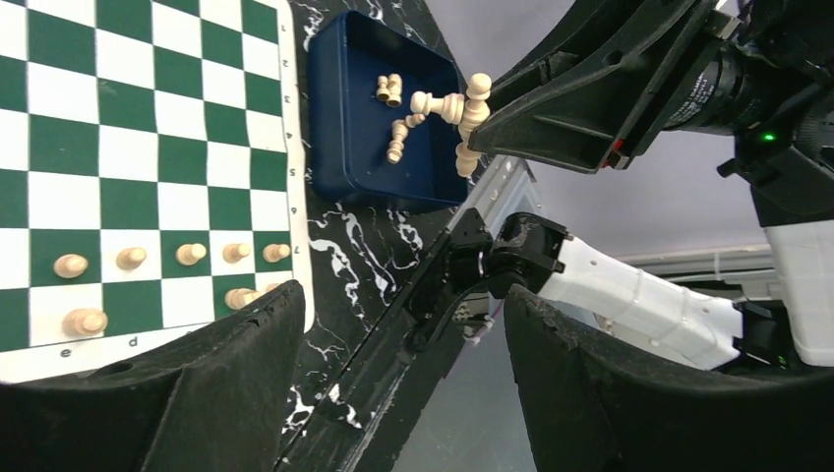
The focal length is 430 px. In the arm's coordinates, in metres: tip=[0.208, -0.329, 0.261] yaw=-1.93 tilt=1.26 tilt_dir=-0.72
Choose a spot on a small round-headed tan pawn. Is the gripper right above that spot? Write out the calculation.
Small round-headed tan pawn: pixel (71, 265)
Going straight down, the gripper lands at: (160, 312)
Offset right in the image ≈ -0.060 m
Offset up in the image ≈ 0.028 m
Image right, in the arm's axes = (cos(yaw), sin(yaw)) = (cos(-1.93), sin(-1.93)) = (-0.352, -0.936)
Image up, in the arm's axes = (-sin(yaw), cos(yaw)) = (0.936, -0.352)
Move = offset right * image right + offset up * image up = -0.060 * (-0.352, -0.936) + 0.028 * (0.936, -0.352) = (0.047, 0.046) m
New position = tip + move = (0.208, -0.329) + (0.047, 0.046) = (0.255, -0.283) m
Length of the move = sqrt(0.047^2 + 0.046^2) = 0.066 m
Lined up (within 0.02 m)? 0.066 >= 0.02, so no
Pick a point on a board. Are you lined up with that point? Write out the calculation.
Board: pixel (151, 151)
Going straight down, the gripper lands at: (160, 312)
Offset right in the image ≈ -0.023 m
Offset up in the image ≈ 0.120 m
Image right, in the arm's axes = (cos(yaw), sin(yaw)) = (cos(-1.93), sin(-1.93)) = (-0.352, -0.936)
Image up, in the arm's axes = (-sin(yaw), cos(yaw)) = (0.936, -0.352)
Move = offset right * image right + offset up * image up = -0.023 * (-0.352, -0.936) + 0.120 * (0.936, -0.352) = (0.120, -0.021) m
New position = tip + move = (0.208, -0.329) + (0.120, -0.021) = (0.328, -0.350) m
Length of the move = sqrt(0.120^2 + (-0.021)^2) = 0.122 m
Lined up (within 0.02 m)? 0.122 >= 0.02, so no
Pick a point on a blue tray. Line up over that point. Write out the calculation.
Blue tray: pixel (360, 51)
Going straight down, the gripper lands at: (160, 312)
Offset right in the image ≈ 0.166 m
Offset up in the image ≈ 0.303 m
Image right, in the arm's axes = (cos(yaw), sin(yaw)) = (cos(-1.93), sin(-1.93)) = (-0.352, -0.936)
Image up, in the arm's axes = (-sin(yaw), cos(yaw)) = (0.936, -0.352)
Move = offset right * image right + offset up * image up = 0.166 * (-0.352, -0.936) + 0.303 * (0.936, -0.352) = (0.225, -0.262) m
New position = tip + move = (0.208, -0.329) + (0.225, -0.262) = (0.433, -0.591) m
Length of the move = sqrt(0.225^2 + (-0.262)^2) = 0.345 m
Lined up before moving (within 0.02 m)? 0.345 >= 0.02, so no
